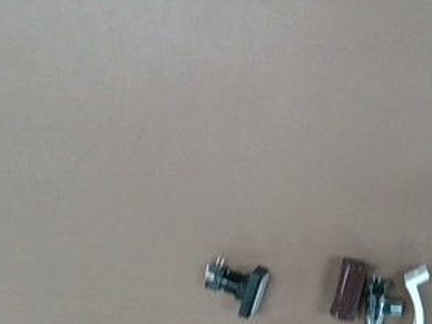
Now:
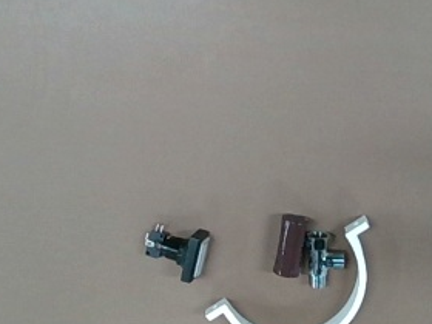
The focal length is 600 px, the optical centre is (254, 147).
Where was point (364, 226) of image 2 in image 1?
[424, 276]
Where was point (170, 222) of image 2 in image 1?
[231, 257]
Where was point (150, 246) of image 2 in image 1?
[210, 278]
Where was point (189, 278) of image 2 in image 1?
[246, 313]
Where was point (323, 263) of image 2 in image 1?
[380, 309]
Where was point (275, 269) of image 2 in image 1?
[332, 311]
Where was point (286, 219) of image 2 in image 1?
[346, 263]
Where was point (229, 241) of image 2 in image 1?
[287, 280]
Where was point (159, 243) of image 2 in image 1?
[219, 275]
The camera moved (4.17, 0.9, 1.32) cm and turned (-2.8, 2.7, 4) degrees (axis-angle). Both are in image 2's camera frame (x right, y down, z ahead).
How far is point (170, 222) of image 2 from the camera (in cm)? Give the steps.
Same point in image 1: (231, 257)
Lens distortion: small
Without the rotation = (231, 257) rotated by (2.8, -2.7, -4) degrees = (210, 230)
Disparity in x = 210 - 170 = 40 px
Pixels from centre = 210 - 254 = -44 px
Depth = (focal length × move right - pixels from centre × move ahead) / disparity = (600 × 4.17 - (-44) × 1.32) / 40 = (2502 - (-58.08)) / 40 = 2560.08 / 40 = 64.0 cm
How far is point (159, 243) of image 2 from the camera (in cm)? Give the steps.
Same point in image 1: (219, 275)
Lens distortion: small
Without the rotation = (219, 275) rotated by (2.8, -2.7, -4) degrees = (199, 248)
Disparity in x = 199 - 159 = 40 px
Pixels from centre = 199 - 254 = -55 px
Depth = (focal length × move right - pixels from centre × move ahead) / disparity = (600 × 4.17 - (-55) × 1.32) / 40 = (2502 - (-72.6)) / 40 = 2574.6 / 40 = 64.4 cm
